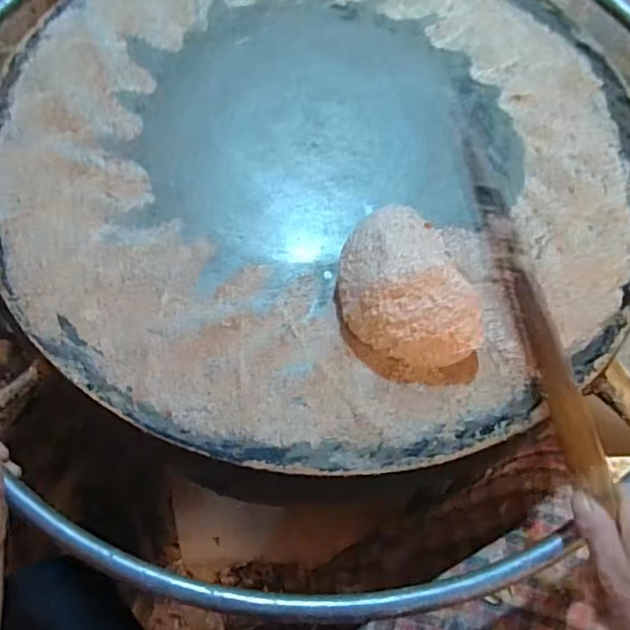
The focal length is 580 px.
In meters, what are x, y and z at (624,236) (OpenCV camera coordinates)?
(0.276, -0.070, 0.554)

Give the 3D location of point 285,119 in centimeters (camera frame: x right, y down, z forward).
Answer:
(-3.3, -18.9, 57.1)

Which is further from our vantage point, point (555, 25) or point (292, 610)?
point (555, 25)

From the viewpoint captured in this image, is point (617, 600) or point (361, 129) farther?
point (361, 129)

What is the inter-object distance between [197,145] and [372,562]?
0.468 metres

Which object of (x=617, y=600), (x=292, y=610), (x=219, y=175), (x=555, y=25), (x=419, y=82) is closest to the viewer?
(x=617, y=600)

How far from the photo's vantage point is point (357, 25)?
2.068ft

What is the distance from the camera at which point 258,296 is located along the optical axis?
0.488 metres

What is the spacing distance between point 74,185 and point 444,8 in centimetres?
44.2

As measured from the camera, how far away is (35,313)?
0.464 meters

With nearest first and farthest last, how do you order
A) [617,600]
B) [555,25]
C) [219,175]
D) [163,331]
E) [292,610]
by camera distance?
[617,600] → [292,610] → [163,331] → [219,175] → [555,25]

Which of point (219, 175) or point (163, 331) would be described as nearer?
point (163, 331)

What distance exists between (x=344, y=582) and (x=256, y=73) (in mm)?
535

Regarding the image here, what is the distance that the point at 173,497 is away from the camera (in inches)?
45.56

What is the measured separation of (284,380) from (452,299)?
0.470ft

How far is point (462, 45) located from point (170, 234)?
377 millimetres

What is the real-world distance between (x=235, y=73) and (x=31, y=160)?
8.54 inches

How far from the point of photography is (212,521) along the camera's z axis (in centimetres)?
118.0

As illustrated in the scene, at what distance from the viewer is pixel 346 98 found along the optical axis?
23.11 inches

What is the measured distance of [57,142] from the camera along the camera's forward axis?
53.5cm

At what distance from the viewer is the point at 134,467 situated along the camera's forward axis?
1.133 metres

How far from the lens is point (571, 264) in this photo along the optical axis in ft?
1.754

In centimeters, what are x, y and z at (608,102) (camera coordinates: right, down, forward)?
(29.1, -21.2, 62.3)
